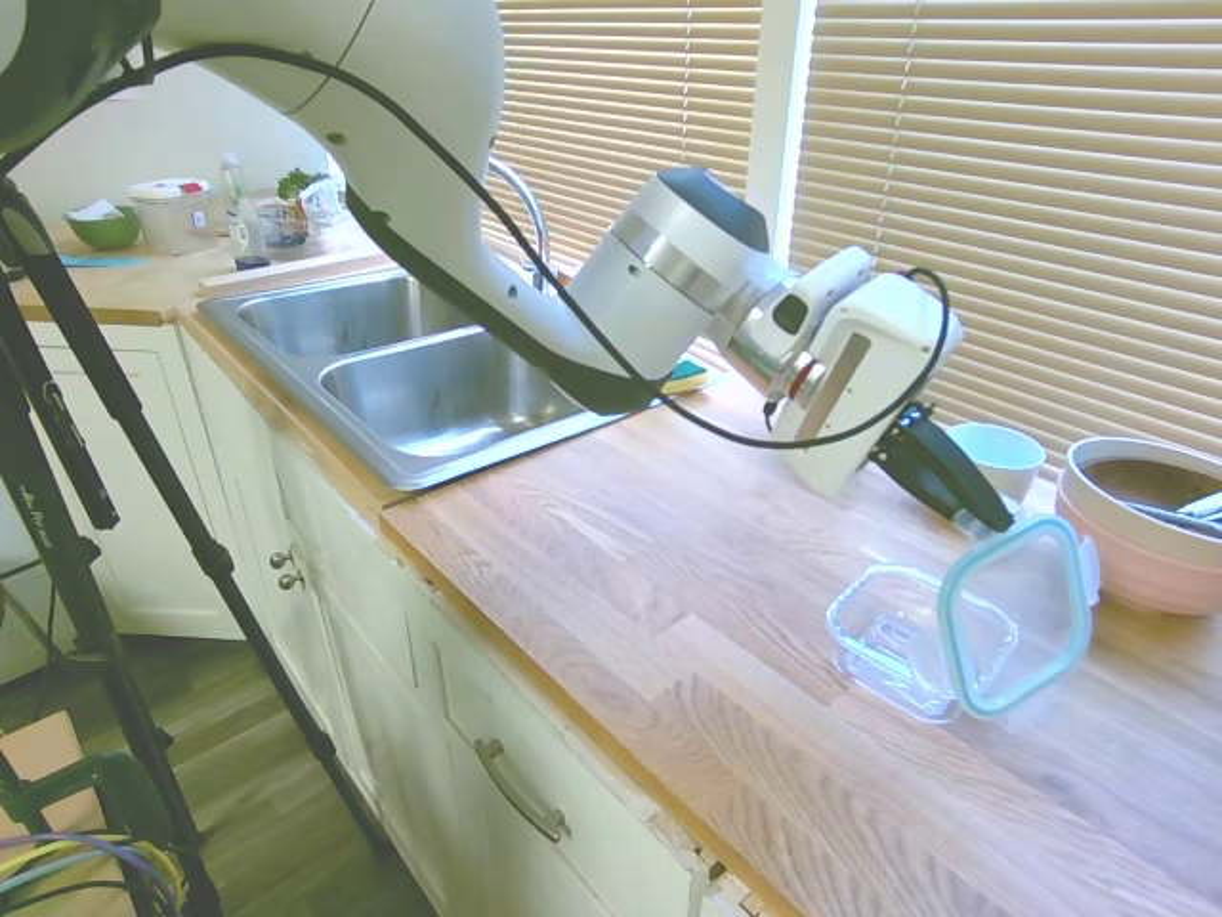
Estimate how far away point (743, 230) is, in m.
0.48
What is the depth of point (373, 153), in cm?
35.1
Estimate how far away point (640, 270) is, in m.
0.48
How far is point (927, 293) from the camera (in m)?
0.47
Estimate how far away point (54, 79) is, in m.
0.23
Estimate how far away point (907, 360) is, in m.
0.47
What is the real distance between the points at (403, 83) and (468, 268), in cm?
10.9
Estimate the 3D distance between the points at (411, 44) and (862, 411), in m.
0.36
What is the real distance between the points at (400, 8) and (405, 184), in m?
0.08
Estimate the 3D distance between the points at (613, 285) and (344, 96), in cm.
20.4
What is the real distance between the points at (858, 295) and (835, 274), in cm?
2.6
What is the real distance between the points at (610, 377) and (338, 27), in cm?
25.5
